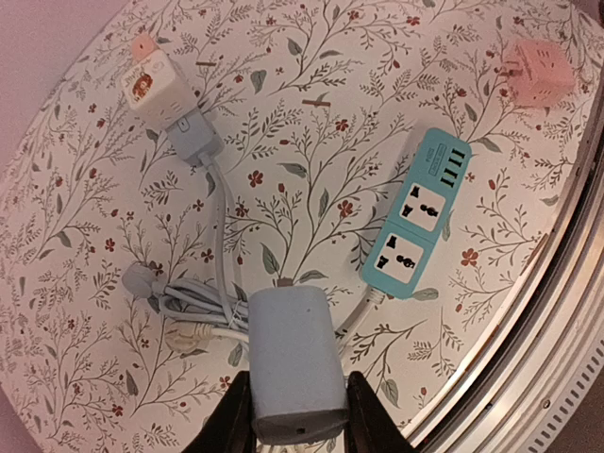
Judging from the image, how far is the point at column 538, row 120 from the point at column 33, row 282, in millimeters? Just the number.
705
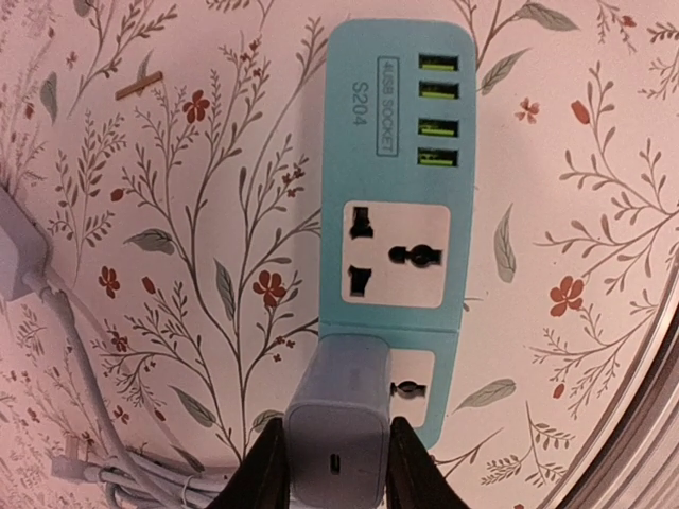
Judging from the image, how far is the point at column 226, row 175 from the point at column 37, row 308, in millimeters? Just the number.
178
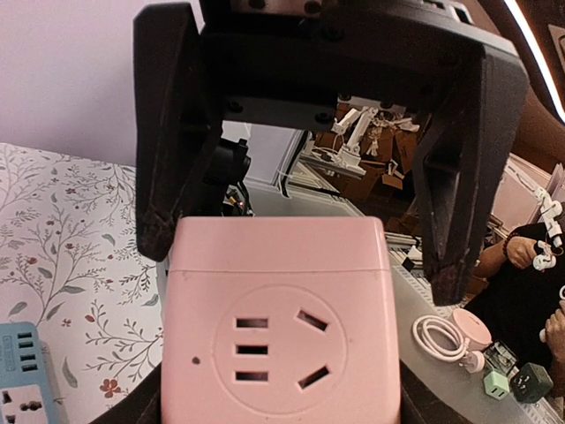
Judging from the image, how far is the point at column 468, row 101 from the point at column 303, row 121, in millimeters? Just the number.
71
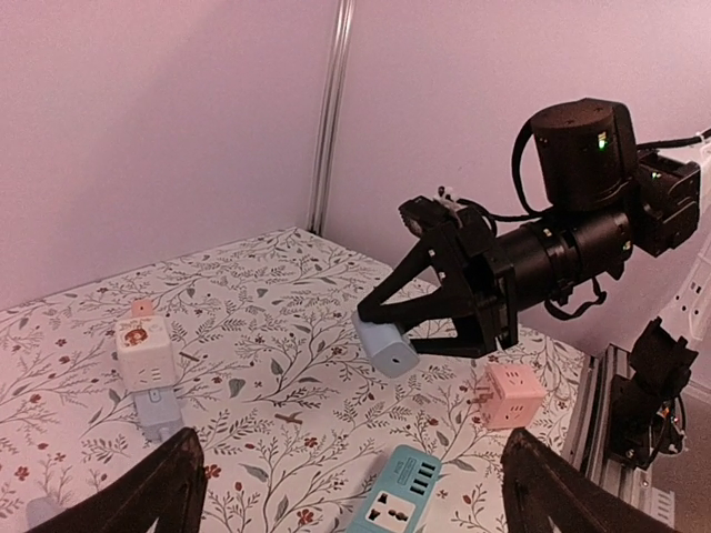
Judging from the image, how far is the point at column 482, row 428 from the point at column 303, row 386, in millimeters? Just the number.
219
